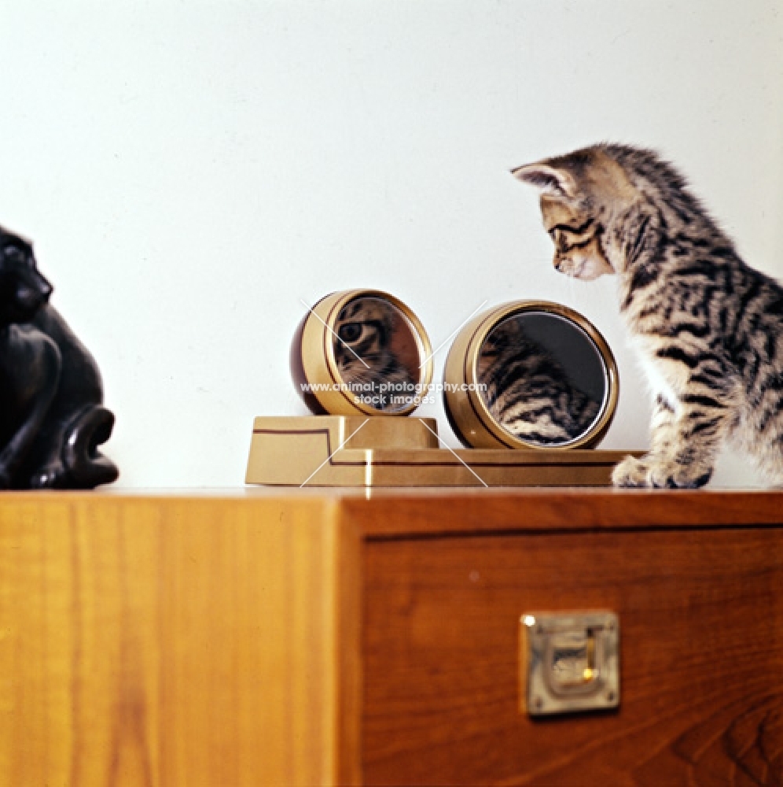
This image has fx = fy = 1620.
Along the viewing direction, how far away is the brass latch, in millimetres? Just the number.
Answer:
827
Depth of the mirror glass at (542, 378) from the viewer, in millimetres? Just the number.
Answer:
1058
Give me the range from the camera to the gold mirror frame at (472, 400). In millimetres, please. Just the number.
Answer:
1032
